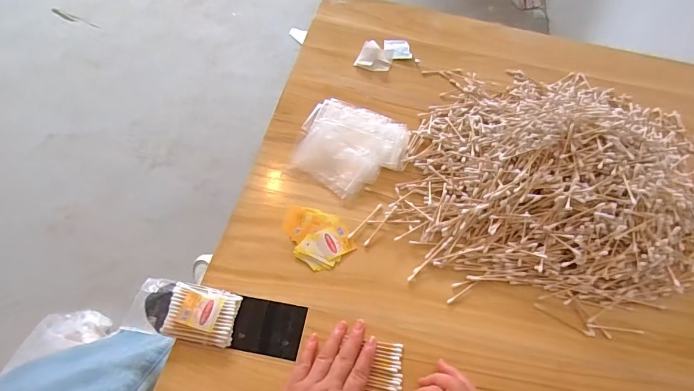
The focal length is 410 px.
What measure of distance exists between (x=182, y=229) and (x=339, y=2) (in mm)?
693

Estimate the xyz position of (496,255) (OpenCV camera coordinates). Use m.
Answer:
(0.190, 0.076, 0.514)

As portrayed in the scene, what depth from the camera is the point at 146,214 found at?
1081mm

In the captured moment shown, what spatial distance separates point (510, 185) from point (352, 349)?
287mm

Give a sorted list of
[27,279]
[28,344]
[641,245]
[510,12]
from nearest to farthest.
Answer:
[641,245], [28,344], [27,279], [510,12]

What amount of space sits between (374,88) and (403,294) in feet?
1.144

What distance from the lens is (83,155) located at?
3.835 ft

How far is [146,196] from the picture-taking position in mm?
1119

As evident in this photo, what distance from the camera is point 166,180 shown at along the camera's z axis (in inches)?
45.30

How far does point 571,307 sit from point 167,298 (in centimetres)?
48.2

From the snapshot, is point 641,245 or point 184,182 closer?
point 641,245

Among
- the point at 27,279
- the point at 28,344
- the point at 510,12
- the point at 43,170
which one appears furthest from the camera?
the point at 510,12

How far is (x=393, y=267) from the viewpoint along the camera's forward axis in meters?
0.515

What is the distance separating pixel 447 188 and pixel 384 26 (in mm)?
373

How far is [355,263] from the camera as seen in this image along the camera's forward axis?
0.515 metres

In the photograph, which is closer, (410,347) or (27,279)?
(410,347)

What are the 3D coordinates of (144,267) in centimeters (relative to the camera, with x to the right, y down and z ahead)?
(-50.6, 18.1, 101.3)

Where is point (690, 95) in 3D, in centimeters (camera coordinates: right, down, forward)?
(63.1, -18.5, 74.7)

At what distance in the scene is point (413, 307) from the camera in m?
0.495

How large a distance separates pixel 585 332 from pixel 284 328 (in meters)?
0.360

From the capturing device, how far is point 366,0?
80.5 cm

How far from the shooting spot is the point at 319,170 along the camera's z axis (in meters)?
0.576

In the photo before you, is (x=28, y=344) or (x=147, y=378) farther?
(x=28, y=344)
